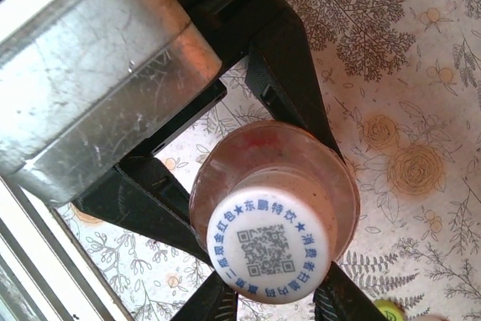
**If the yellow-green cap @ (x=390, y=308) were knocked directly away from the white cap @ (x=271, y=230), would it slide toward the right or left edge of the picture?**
right

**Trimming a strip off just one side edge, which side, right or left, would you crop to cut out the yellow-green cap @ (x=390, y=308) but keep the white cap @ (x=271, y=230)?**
right

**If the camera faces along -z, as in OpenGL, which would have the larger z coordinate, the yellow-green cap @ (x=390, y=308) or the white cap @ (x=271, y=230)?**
the white cap

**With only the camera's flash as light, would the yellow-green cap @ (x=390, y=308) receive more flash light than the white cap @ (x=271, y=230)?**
no

